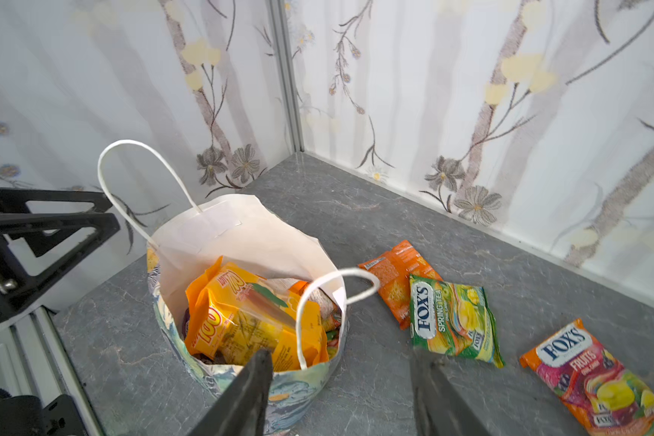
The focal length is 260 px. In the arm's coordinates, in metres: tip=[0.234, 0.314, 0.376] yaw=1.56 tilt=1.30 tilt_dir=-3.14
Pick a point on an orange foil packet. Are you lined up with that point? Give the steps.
Orange foil packet: at (398, 263)
Going straight down, the gripper lands: below the image
Offset right in the image ≈ 0.109 m
Offset up in the image ≈ 0.291 m
Image right, in the arm's axes = (cos(yaw), sin(yaw)) = (cos(1.56), sin(1.56)) = (0.011, 1.000)
Image up, in the arm's axes = (-sin(yaw), cos(yaw)) = (-1.000, 0.011)
Move = offset right × image right + offset up × image up = 0.109 × (0.011, 1.000) + 0.291 × (-1.000, 0.011) = (-0.290, 0.112) m
Goal = tip + move = (0.234, 0.314) + (-0.290, 0.112) = (-0.056, 0.426) m
Length of the move = √((-0.290)² + 0.112²) = 0.311 m
Lined up (within 0.02 m)? 0.311 ≥ 0.02, so no
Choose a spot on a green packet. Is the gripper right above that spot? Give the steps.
Green packet: at (453, 319)
Going straight down, the gripper lands: below the image
Offset right in the image ≈ 0.182 m
Offset up in the image ≈ 0.177 m
Image right, in the arm's axes = (cos(yaw), sin(yaw)) = (cos(1.56), sin(1.56)) = (0.011, 1.000)
Image up, in the arm's axes = (-sin(yaw), cos(yaw)) = (-1.000, 0.011)
Move = offset right × image right + offset up × image up = 0.182 × (0.011, 1.000) + 0.177 × (-1.000, 0.011) = (-0.175, 0.184) m
Goal = tip + move = (0.234, 0.314) + (-0.175, 0.184) = (0.059, 0.498) m
Length of the move = √((-0.175)² + 0.184²) = 0.254 m
Lined up (within 0.02 m)? 0.254 ≥ 0.02, so no
